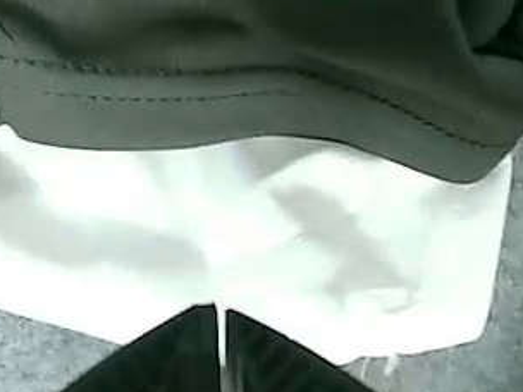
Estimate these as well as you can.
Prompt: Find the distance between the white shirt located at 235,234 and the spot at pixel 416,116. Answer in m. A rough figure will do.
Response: I'd say 0.05 meters.

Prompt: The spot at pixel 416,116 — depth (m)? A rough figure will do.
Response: It's roughly 0.16 meters from the lens.

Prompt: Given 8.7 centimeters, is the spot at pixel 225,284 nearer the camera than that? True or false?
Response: false

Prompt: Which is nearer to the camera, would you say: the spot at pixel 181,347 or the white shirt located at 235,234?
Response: The spot at pixel 181,347 is in front.

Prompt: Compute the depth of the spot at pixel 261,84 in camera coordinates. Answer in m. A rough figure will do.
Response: Estimated at 0.16 meters.

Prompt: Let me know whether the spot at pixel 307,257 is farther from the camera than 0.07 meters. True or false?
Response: true

